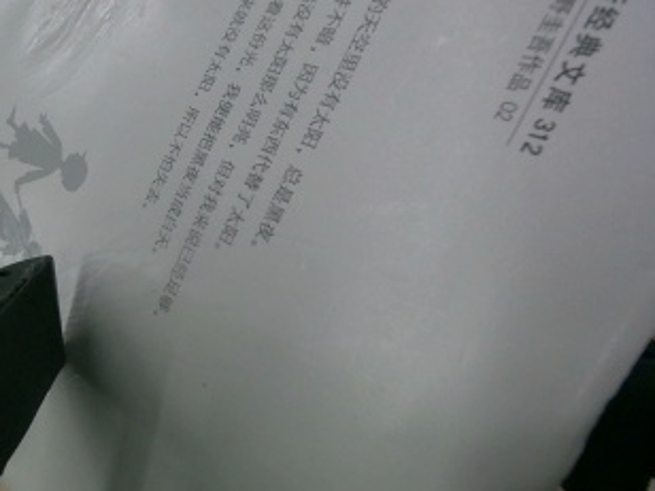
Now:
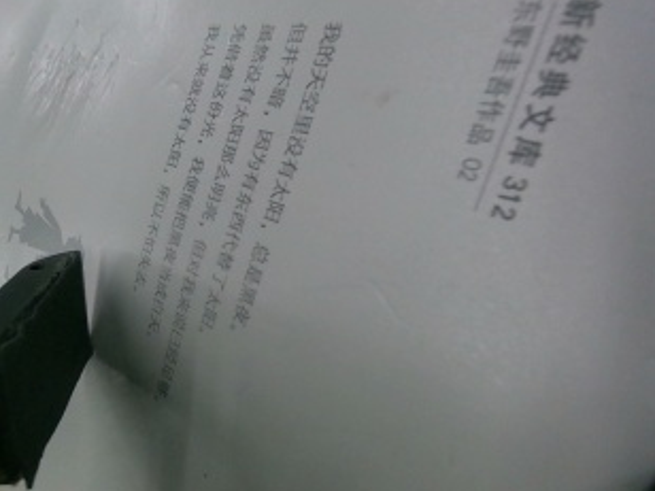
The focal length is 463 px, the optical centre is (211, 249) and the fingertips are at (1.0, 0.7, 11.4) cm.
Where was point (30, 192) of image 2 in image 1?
[29, 108]
